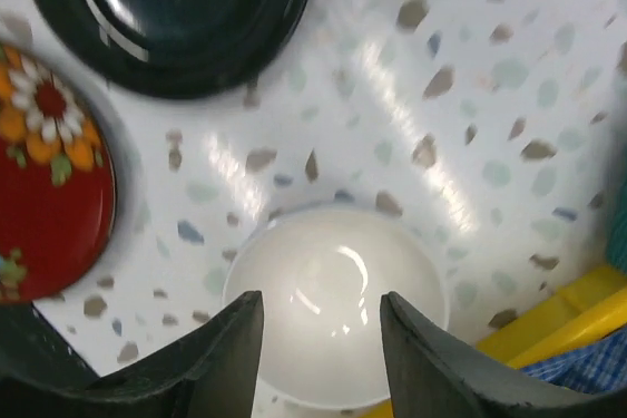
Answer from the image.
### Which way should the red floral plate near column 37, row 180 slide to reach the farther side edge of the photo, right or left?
right

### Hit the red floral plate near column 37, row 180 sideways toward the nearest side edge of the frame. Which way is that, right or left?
left

